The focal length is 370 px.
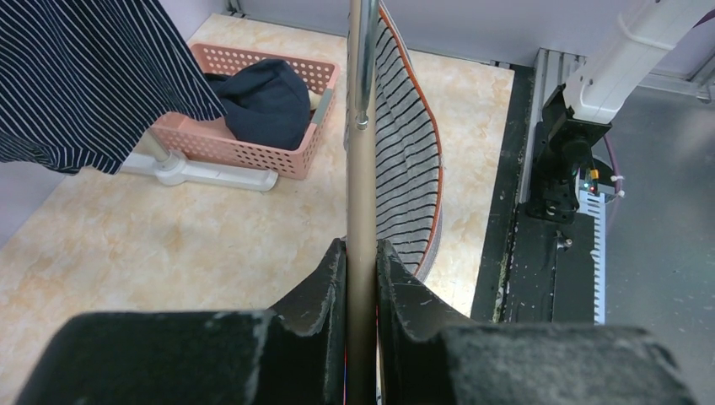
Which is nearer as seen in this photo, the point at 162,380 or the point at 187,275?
the point at 162,380

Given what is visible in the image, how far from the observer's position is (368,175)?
0.129 m

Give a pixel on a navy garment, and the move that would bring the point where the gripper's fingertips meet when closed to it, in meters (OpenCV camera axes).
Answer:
(265,102), offset (-0.161, -0.183, 0.448)

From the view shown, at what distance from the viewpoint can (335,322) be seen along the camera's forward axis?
8.6 centimetres

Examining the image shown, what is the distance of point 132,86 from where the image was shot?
1.216 feet

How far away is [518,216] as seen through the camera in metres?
0.561

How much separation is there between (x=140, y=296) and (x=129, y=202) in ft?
0.561

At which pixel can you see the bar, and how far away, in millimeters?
(361, 169), 129 millimeters

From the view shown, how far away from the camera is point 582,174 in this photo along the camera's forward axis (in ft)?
1.942

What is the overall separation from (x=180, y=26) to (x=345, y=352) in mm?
882

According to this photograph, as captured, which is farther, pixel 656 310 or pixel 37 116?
pixel 656 310

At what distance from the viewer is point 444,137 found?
649mm

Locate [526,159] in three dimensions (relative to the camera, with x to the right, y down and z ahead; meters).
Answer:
(0.275, -0.073, 0.612)

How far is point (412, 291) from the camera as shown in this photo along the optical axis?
9.3 cm

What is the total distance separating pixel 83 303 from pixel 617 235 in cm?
78.4

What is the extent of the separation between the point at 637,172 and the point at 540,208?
0.639 ft

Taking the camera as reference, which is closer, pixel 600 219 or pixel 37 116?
pixel 37 116

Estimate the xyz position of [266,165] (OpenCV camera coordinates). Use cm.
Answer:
(-15.7, -5.9, 58.7)

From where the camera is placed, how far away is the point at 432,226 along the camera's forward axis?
17.8 centimetres
